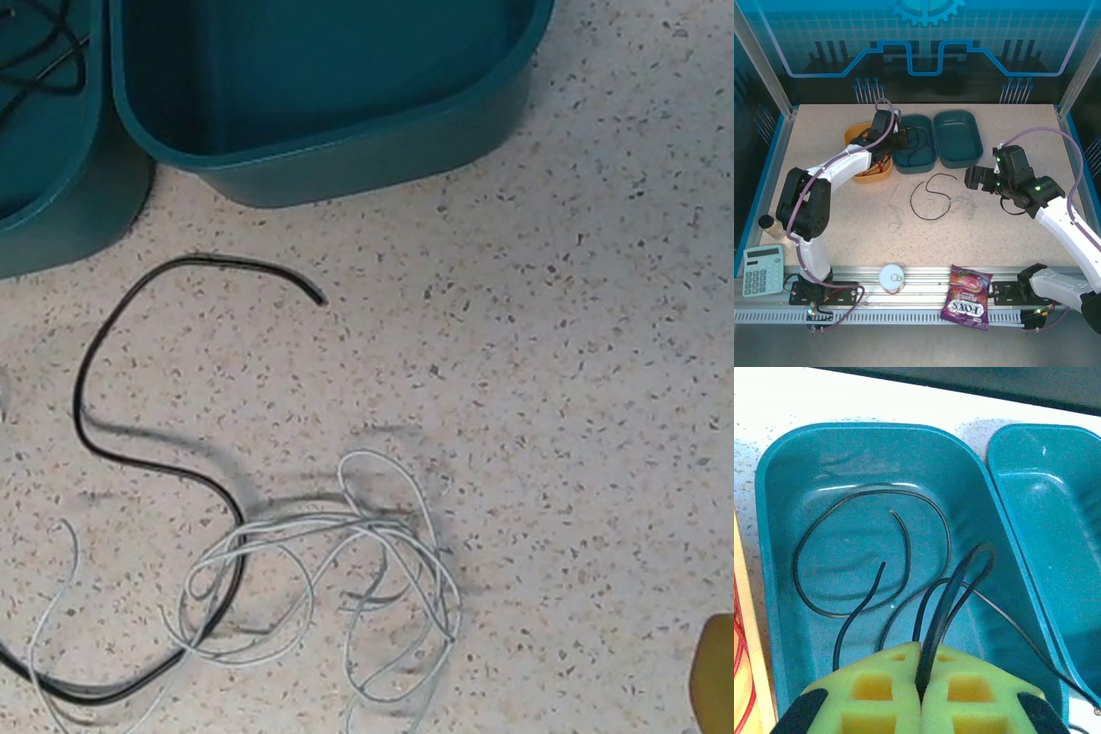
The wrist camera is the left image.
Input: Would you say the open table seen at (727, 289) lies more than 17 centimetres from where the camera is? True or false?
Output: True.
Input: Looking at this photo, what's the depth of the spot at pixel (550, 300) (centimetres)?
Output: Somewhere near 29.6 centimetres.
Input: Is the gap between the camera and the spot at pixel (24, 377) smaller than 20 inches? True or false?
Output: True.
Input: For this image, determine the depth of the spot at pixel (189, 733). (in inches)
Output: I'd say 11.3 inches.
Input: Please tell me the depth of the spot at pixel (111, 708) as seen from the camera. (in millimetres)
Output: 295 millimetres from the camera.
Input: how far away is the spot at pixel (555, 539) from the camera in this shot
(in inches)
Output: Roughly 10.9 inches from the viewpoint.
